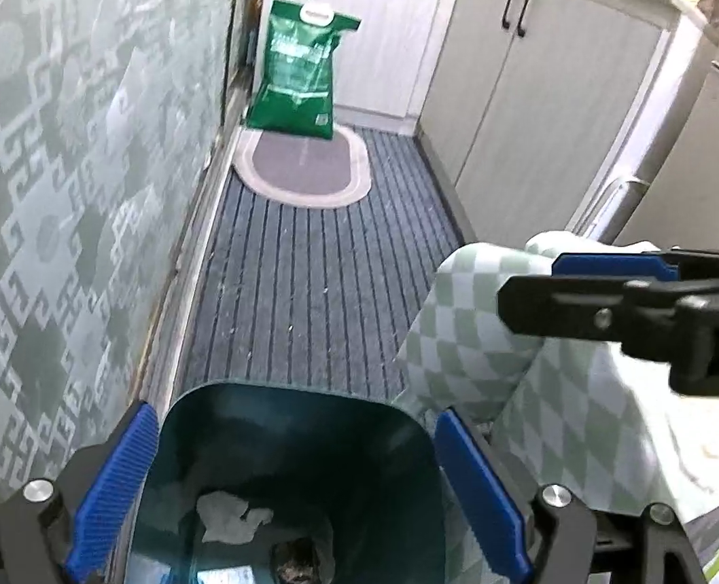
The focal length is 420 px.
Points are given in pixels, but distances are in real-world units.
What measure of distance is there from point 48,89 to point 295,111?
106.9 cm

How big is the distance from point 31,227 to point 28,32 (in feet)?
0.336

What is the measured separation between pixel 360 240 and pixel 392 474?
627 mm

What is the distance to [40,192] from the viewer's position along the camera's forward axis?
168mm

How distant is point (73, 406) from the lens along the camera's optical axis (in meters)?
0.239

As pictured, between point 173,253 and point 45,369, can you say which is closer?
point 45,369

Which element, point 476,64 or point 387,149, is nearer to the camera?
point 476,64

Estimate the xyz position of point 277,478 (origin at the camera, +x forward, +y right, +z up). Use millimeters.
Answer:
(426, -86, -209)

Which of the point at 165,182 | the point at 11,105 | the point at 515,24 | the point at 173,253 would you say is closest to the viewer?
the point at 11,105

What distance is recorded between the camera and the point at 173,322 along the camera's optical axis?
21.03 inches

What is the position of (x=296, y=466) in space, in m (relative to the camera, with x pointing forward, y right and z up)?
(0.403, -0.061, -0.181)

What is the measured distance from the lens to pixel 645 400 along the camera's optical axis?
0.175m

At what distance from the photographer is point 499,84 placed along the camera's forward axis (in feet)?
2.753

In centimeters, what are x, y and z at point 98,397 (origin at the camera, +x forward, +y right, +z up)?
(29.4, -21.7, -9.1)

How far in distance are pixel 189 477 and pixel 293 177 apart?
0.811 m

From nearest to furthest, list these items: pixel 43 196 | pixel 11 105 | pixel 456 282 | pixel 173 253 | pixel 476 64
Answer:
pixel 11 105
pixel 43 196
pixel 456 282
pixel 173 253
pixel 476 64

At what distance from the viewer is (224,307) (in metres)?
0.693

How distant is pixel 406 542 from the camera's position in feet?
1.025

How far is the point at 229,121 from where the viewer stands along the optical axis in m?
0.930

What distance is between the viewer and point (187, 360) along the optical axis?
23.83 inches

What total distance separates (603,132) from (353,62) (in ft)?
2.923

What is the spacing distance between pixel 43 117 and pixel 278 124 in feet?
3.545

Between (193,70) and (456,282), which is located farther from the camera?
(193,70)
